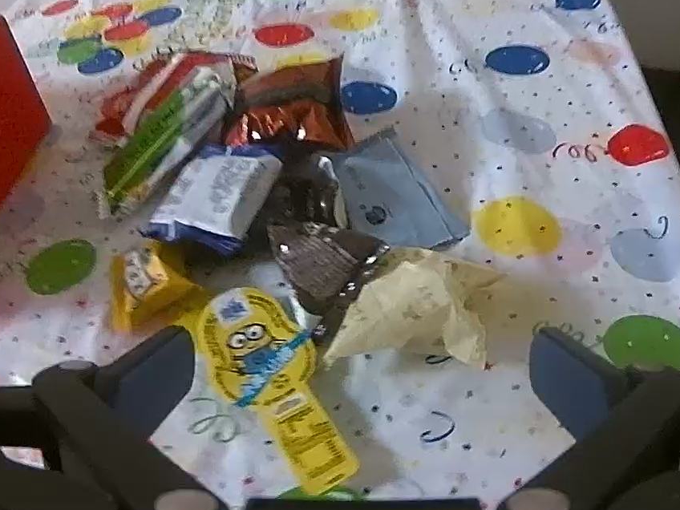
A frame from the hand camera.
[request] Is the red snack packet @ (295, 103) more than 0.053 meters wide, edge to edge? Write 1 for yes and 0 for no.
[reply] 1
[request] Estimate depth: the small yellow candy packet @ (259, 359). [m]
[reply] Around 0.282 meters
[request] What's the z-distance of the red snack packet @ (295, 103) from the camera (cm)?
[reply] Around 35.3 centimeters
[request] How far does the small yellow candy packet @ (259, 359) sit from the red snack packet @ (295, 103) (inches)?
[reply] Around 6.0 inches
